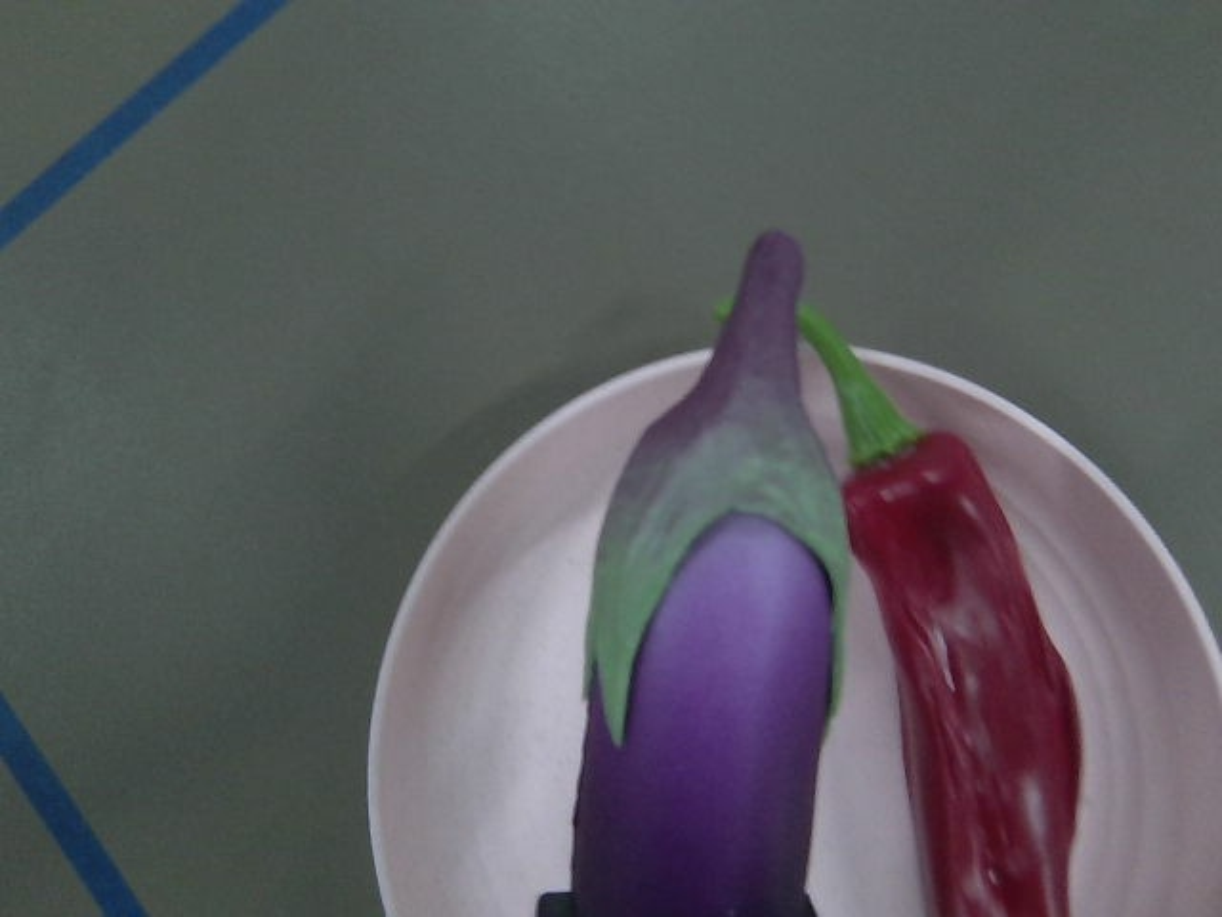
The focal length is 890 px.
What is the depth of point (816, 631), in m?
0.114
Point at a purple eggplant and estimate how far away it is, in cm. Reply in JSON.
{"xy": [715, 629], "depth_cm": 11.0}
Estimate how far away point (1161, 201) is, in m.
0.236
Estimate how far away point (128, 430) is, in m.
0.253
